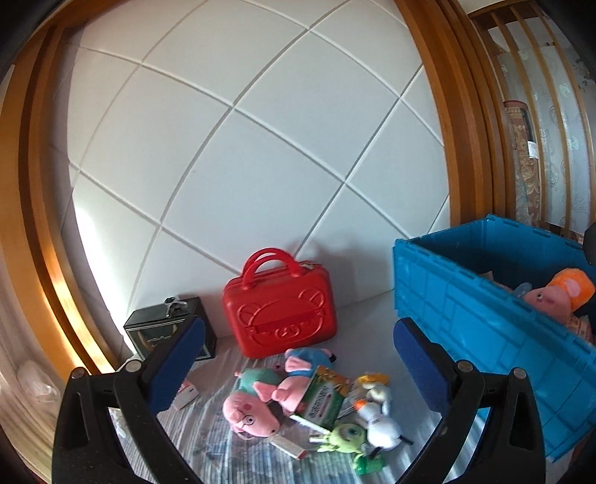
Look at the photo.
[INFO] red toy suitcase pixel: (279, 309)
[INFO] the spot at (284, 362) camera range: 23.5 inches
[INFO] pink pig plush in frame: yes
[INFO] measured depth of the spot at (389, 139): 26.7 inches
